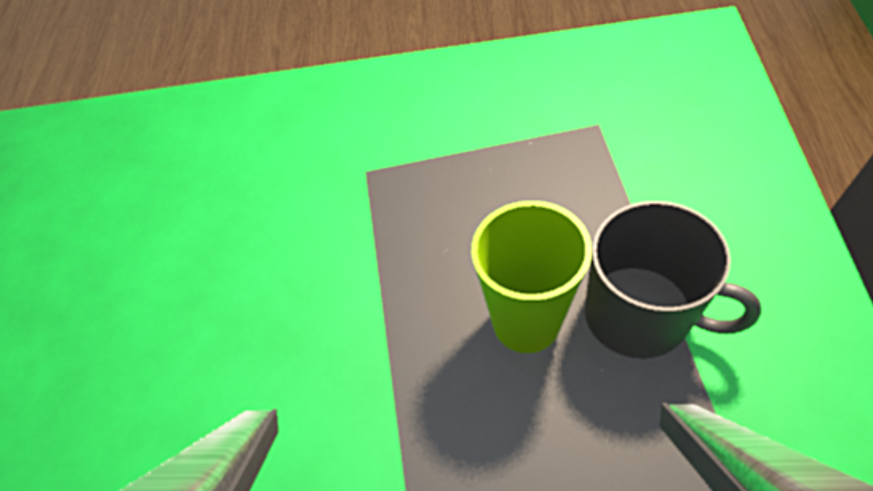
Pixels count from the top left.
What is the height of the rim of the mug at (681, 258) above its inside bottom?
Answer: around 0.08 m
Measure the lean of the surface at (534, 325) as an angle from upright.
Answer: around 6 degrees
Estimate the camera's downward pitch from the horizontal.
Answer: around 55 degrees
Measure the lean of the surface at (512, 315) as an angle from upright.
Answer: around 6 degrees
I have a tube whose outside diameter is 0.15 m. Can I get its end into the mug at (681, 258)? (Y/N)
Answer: N
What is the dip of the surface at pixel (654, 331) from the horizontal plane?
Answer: around 88 degrees
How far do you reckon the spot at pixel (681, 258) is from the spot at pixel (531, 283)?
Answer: around 0.11 m
